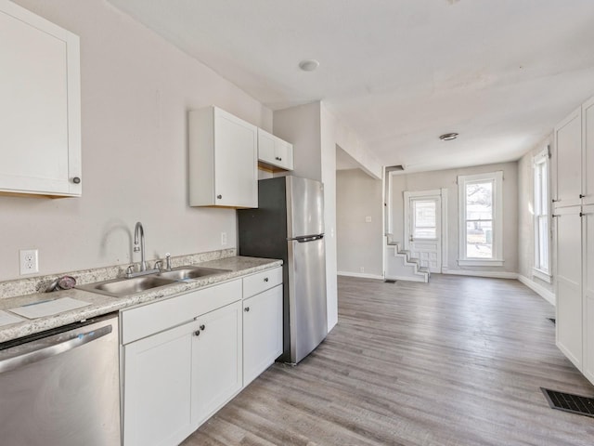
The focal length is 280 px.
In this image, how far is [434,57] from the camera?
7.63 feet

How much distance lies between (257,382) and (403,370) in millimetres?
1275

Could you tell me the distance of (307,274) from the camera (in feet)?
8.89

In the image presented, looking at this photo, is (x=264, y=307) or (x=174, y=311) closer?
(x=174, y=311)

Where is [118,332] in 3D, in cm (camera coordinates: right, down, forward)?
(-81, 49, 126)

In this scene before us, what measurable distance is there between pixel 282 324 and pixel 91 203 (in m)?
1.77

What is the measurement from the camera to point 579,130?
88.4 inches

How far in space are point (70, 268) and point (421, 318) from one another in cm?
384

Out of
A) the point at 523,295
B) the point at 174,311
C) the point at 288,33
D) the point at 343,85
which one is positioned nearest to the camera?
the point at 174,311

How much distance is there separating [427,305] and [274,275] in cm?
306

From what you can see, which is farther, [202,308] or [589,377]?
[589,377]

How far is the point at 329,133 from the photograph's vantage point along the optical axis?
3357mm

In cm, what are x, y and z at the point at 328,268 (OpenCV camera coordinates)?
(37, 54, 330)

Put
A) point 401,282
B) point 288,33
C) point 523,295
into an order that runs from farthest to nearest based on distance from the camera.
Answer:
point 401,282, point 523,295, point 288,33

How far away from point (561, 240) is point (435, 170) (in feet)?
15.8

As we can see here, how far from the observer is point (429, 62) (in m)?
2.41

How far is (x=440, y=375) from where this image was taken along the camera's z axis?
7.79 feet

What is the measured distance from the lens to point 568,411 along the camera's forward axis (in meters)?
1.91

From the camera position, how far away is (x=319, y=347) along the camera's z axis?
2914mm

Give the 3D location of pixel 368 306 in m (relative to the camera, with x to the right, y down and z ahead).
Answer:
(1.10, 1.29, 4.33)

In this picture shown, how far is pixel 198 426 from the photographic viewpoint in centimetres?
168

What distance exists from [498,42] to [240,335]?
2.94m

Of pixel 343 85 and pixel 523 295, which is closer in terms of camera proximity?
pixel 343 85
